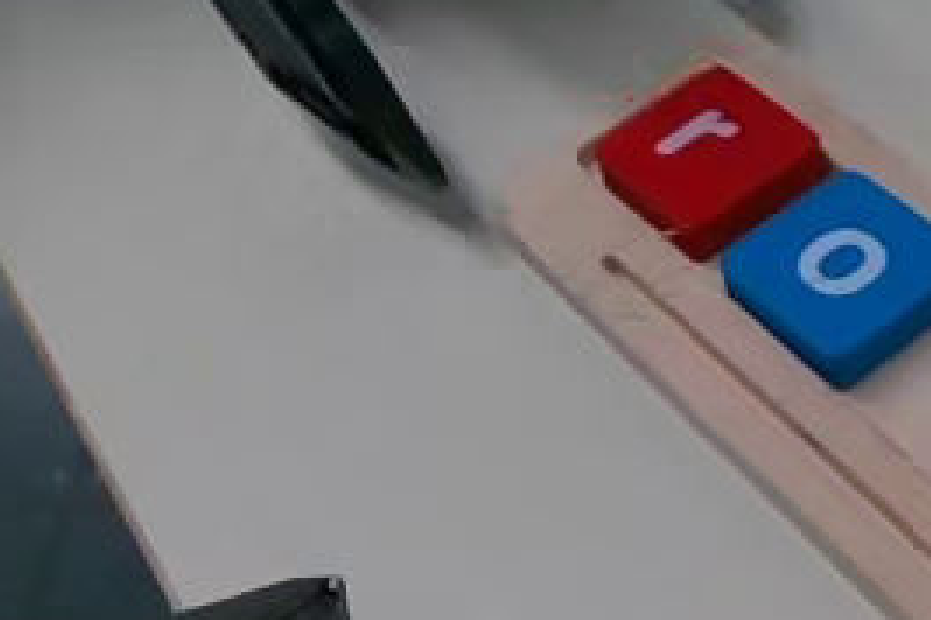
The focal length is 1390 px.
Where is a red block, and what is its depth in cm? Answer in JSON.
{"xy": [715, 152], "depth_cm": 25.3}
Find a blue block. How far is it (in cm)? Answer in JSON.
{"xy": [848, 274], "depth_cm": 23.3}
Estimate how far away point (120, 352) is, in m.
0.27
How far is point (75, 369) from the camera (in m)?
0.26
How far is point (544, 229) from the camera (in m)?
0.26
